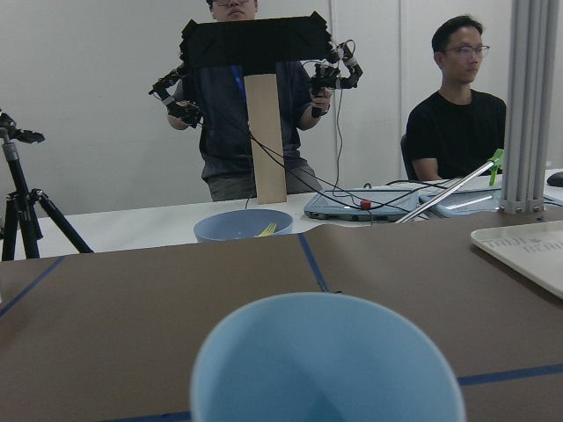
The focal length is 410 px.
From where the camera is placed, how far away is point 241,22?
3.764 ft

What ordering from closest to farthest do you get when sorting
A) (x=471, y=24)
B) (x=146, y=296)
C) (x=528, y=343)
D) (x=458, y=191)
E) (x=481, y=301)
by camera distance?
(x=528, y=343), (x=481, y=301), (x=146, y=296), (x=458, y=191), (x=471, y=24)

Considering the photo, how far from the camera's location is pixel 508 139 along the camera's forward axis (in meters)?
0.690

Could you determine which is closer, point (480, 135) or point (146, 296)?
point (146, 296)

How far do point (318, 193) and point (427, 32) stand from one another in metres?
1.766

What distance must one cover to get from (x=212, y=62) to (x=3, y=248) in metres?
0.716

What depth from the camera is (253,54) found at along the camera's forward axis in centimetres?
117.6

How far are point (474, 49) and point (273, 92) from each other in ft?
2.991

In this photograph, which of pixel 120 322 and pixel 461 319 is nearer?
pixel 461 319

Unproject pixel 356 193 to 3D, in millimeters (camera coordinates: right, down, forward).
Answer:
(223, -58, 1219)

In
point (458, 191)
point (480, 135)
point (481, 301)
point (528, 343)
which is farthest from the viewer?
point (480, 135)

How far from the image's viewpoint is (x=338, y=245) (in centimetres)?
63.6

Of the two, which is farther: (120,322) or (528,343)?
(120,322)

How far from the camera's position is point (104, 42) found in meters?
2.268

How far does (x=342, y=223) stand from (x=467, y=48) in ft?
3.386

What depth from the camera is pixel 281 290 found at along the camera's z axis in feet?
1.677

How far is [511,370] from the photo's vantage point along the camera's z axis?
1.125ft

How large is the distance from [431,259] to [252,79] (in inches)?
33.01

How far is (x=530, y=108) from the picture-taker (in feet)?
2.173

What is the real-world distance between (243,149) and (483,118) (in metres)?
1.017

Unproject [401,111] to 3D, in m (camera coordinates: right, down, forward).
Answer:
(0.756, -0.647, 2.588)

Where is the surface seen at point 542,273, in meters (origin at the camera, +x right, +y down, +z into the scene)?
(0.317, 0.074, 0.496)

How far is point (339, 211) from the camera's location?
3.506ft
